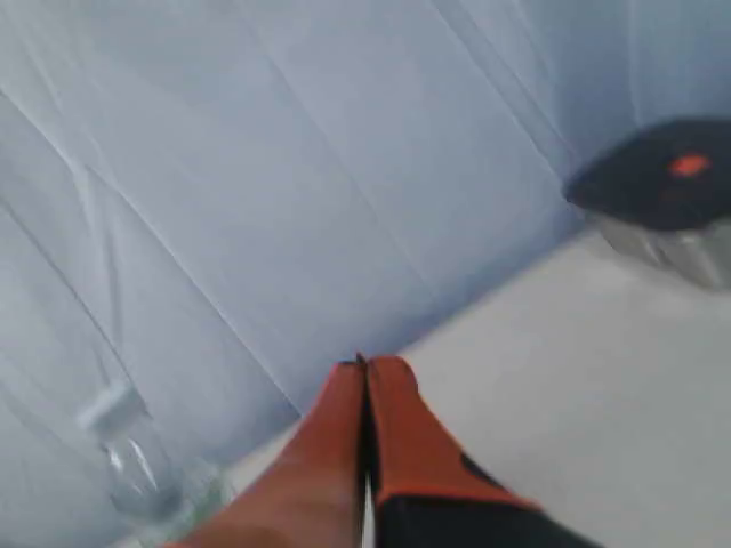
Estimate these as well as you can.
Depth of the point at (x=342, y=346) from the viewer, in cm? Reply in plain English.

From the lens, the point at (x=342, y=346) is about 82.1cm away.

